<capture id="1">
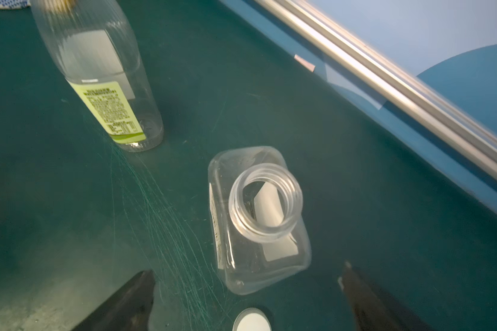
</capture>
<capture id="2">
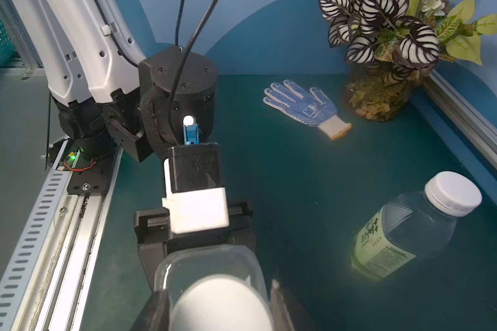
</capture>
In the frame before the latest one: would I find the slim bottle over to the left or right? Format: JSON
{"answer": "left"}
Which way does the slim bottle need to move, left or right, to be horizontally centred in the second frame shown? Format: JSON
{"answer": "left"}
